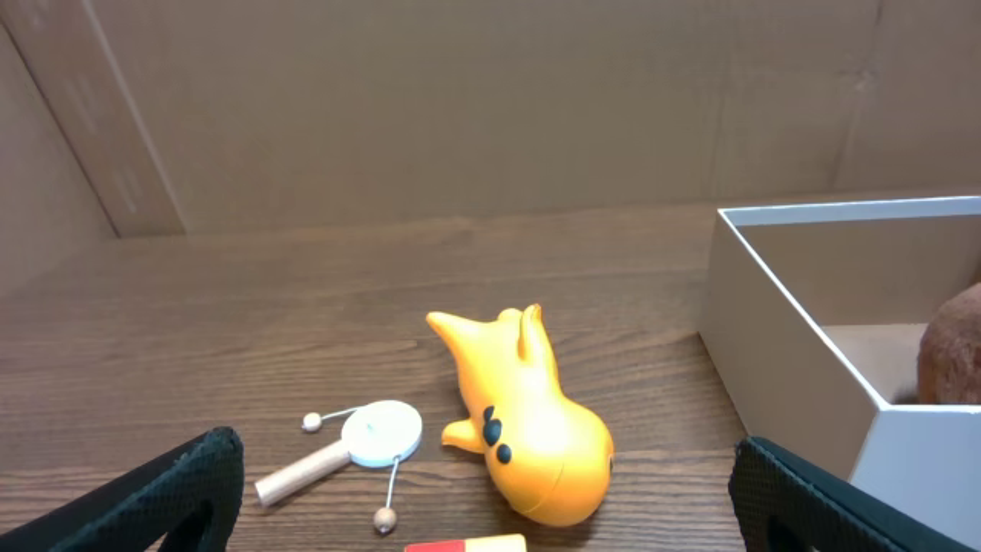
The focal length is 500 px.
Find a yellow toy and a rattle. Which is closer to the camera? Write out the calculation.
Yellow toy: at (529, 422), depth ≈ 24.1 cm
Rattle: at (360, 446), depth ≈ 30.0 cm
Compare the depths: 24.1 < 30.0
Answer: yellow toy
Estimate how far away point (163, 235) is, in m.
0.640
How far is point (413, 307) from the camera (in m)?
0.450
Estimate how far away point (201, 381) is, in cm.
38.4
